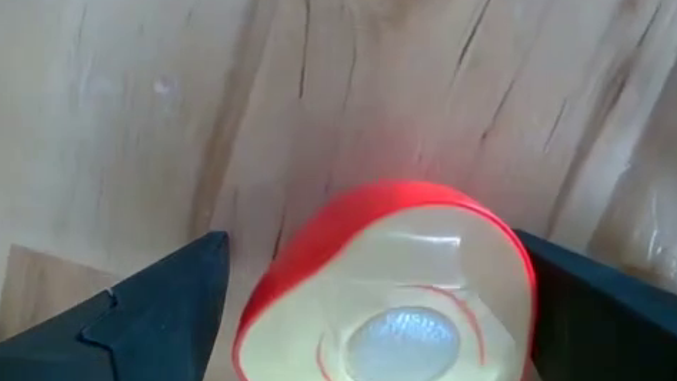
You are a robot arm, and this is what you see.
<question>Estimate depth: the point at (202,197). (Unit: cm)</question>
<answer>About 10.7cm.</answer>
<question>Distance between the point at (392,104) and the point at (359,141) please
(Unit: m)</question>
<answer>roughly 0.011m</answer>
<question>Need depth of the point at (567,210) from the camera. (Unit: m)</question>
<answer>Roughly 0.112m from the viewpoint.</answer>
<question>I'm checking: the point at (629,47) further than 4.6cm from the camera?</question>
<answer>yes</answer>
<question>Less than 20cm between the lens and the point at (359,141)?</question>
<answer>yes</answer>
